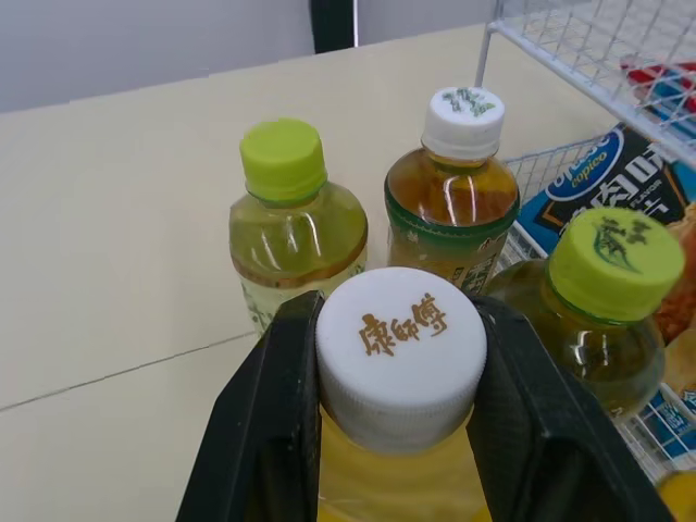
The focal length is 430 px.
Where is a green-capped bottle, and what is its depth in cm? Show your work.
Location: (298, 227)
Endpoints: (240, 150), (321, 290)
Size in pixels = √((321 − 240)² + (290 − 150)²) = 162 px
Real size ≈ 6.2 cm
Distance from the camera = focal length × real size ÷ size in pixels = 430 × 6.2 ÷ 162 = 16.5 cm
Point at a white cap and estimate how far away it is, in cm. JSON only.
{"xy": [399, 383], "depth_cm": 7.0}
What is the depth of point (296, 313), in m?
0.08
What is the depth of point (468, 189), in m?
0.17
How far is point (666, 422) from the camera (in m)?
0.21
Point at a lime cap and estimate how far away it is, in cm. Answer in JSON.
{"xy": [281, 151], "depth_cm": 14.9}
